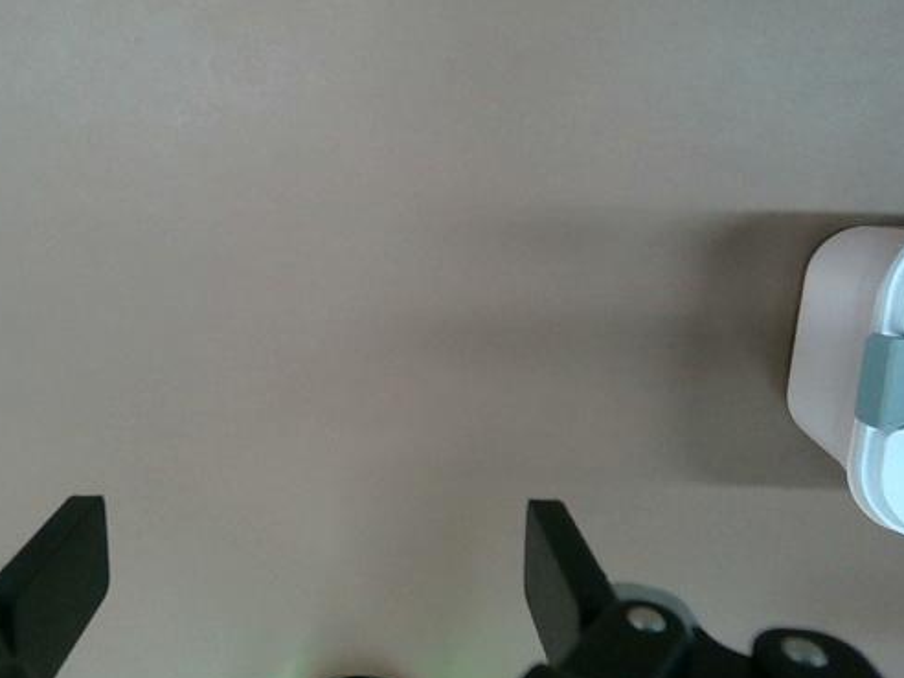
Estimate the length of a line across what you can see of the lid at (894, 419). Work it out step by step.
True size ~ 19.7 cm
Edge pixels: (894, 259), (894, 528)
Size in the image = 528 - 259 = 269 px
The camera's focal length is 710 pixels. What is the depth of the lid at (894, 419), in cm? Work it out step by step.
Depth = focal length * true size / size in the image = 710 * 19.7 / 269 = 52.0 cm
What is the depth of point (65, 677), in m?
0.73
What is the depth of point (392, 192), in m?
0.62
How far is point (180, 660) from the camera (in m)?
0.72
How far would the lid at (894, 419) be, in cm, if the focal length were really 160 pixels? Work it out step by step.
Depth = focal length * true size / size in the image = 160 * 19.7 / 269 = 11.7 cm
